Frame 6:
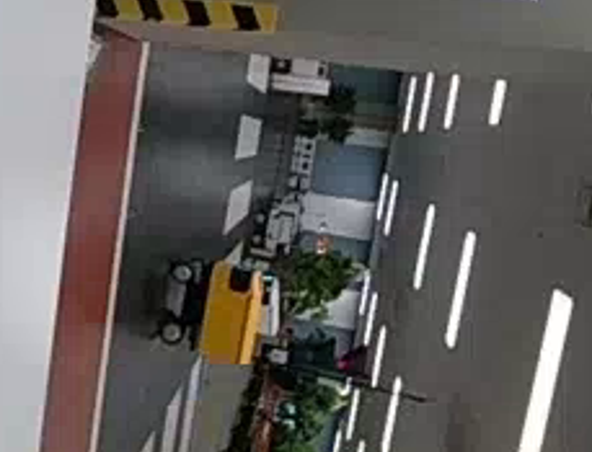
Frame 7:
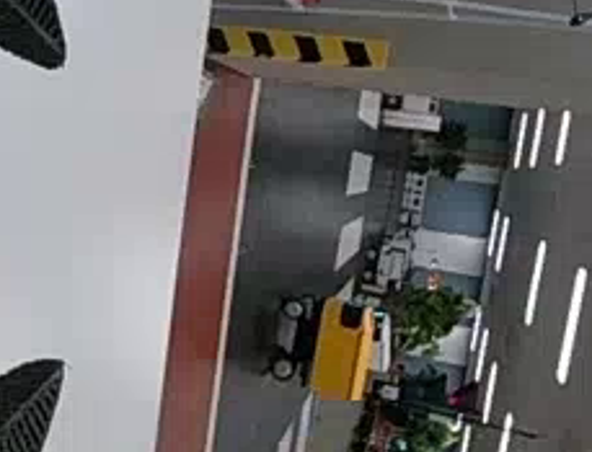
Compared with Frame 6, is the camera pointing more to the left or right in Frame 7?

Left

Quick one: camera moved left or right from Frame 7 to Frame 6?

Right

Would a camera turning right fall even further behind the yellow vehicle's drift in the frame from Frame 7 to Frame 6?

Yes

